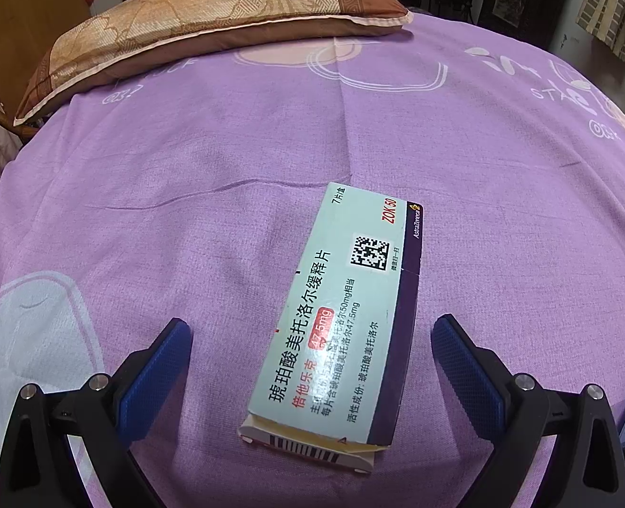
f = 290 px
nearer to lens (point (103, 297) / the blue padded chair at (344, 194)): can't see any blue padded chair
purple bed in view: yes
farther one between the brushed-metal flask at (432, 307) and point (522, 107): not in the image
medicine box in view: yes
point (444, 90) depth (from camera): 21 cm
